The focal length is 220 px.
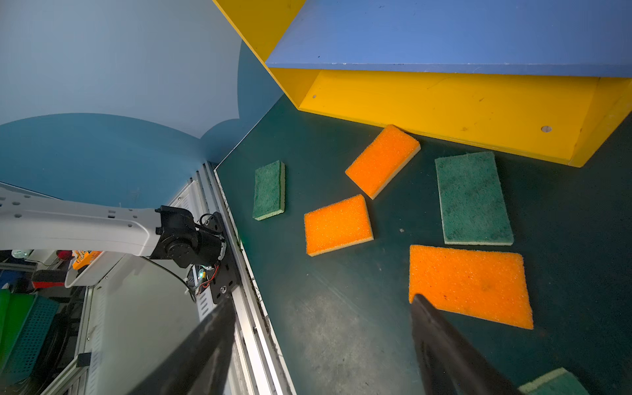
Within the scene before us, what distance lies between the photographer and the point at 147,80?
0.529 metres

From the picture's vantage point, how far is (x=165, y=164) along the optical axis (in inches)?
25.80

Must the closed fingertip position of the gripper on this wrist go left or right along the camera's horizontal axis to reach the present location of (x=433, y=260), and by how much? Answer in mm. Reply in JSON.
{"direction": "right", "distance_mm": 148}

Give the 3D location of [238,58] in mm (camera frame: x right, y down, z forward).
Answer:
(-216, -310, 603)

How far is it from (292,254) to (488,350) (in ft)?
0.957

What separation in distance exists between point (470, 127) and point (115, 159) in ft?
2.651

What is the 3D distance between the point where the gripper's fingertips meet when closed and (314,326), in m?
0.294

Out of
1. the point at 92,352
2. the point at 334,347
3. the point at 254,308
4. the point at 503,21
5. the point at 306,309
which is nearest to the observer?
the point at 503,21

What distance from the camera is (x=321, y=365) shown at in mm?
313

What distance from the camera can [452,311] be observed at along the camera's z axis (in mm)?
254

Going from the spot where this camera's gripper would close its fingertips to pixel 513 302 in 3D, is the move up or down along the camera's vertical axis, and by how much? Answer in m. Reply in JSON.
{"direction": "down", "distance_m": 0.070}

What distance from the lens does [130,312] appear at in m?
0.579

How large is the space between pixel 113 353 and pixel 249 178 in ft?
1.701

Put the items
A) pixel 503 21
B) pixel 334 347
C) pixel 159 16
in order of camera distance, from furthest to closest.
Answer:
pixel 159 16 → pixel 334 347 → pixel 503 21

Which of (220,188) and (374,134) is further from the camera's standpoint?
(220,188)

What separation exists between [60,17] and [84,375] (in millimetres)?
766

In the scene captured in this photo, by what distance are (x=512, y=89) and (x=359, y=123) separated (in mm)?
243

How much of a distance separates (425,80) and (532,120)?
17.4cm

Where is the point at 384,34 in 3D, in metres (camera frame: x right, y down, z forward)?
(0.095, -0.196, 0.318)

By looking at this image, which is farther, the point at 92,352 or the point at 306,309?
the point at 92,352

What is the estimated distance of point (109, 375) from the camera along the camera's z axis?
1.697 ft

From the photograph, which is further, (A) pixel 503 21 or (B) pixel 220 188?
(B) pixel 220 188

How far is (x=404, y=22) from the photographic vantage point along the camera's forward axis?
0.309 metres

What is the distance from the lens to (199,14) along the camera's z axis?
0.515 meters

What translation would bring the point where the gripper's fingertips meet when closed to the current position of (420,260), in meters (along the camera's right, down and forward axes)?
(0.134, 0.047, 0.194)

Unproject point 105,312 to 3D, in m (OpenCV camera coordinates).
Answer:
(-0.610, 0.355, 0.635)

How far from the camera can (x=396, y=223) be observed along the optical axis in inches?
13.50
